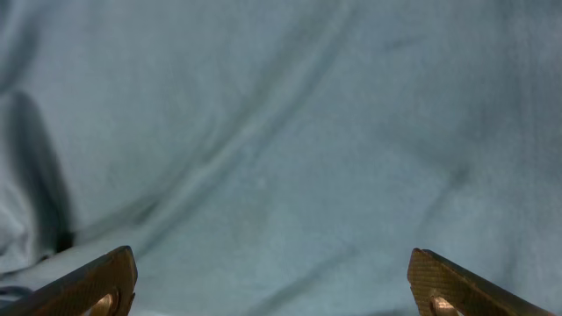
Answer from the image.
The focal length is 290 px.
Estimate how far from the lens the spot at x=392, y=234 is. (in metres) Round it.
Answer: 0.22 metres or so.
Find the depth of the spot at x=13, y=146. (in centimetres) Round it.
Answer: Its depth is about 28 centimetres.
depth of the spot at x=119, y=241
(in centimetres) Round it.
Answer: 29 centimetres, roughly.
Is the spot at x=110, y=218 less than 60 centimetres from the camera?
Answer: yes
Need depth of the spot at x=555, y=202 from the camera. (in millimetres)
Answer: The depth is 186 millimetres.
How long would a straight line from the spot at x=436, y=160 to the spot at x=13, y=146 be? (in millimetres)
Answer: 387 millimetres or so.
